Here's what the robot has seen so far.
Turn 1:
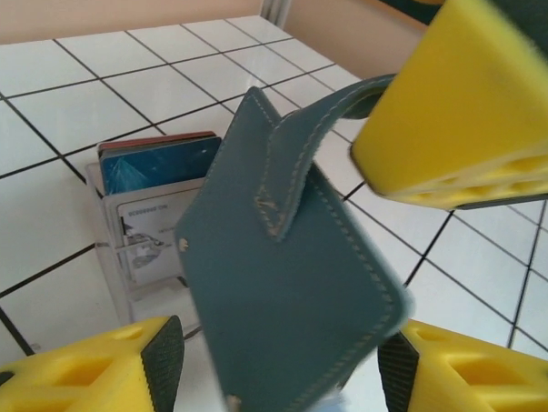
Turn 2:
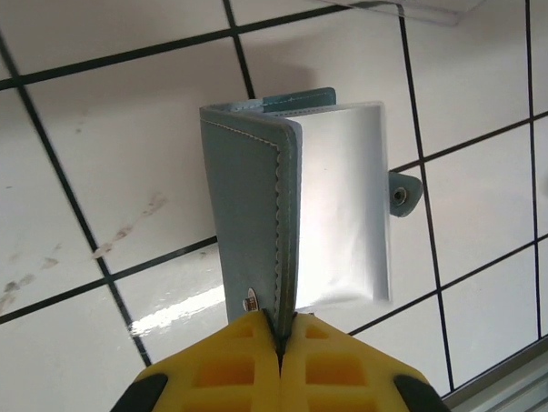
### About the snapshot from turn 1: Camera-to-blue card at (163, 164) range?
Approximately 247 millimeters

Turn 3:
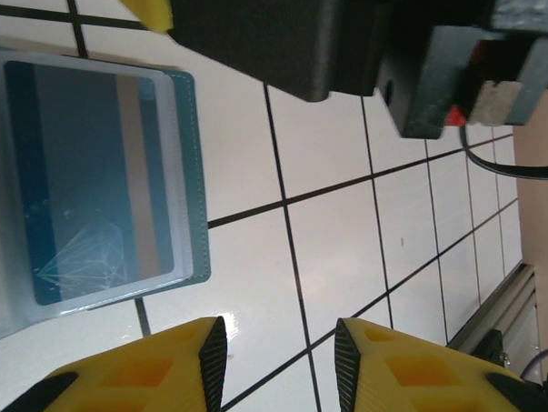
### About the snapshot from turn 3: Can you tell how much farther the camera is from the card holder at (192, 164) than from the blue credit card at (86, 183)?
Approximately 34 millimeters

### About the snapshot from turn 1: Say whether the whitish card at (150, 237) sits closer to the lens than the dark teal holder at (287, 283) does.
No

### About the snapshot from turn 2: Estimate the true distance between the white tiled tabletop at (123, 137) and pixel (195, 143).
Approximately 35 millimeters

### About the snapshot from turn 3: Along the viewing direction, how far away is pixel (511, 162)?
Approximately 540 millimeters

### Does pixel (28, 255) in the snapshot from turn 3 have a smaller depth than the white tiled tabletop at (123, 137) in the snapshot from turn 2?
Yes

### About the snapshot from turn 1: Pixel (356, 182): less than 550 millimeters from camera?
Yes

